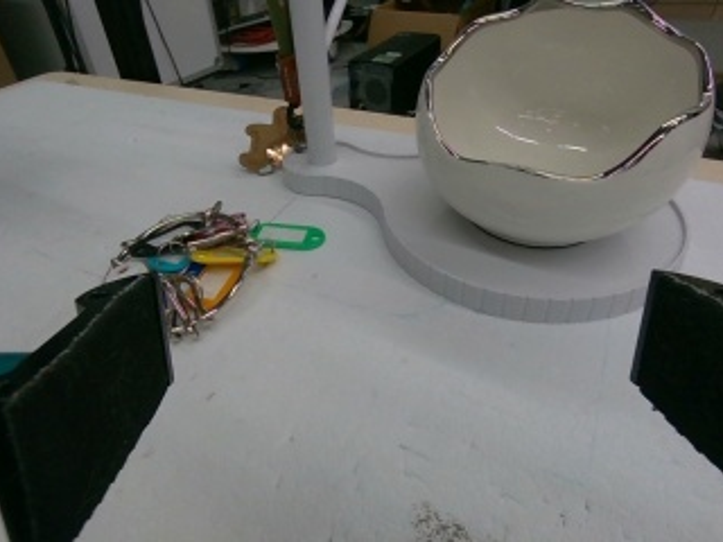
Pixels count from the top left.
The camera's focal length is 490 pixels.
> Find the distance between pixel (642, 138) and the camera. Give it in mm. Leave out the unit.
267
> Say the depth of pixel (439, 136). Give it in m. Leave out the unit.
0.231
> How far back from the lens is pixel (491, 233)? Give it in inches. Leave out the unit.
10.5
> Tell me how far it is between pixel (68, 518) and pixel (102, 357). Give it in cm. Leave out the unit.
2.1
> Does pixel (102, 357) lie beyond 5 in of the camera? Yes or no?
No.
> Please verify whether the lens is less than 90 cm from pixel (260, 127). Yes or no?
Yes.
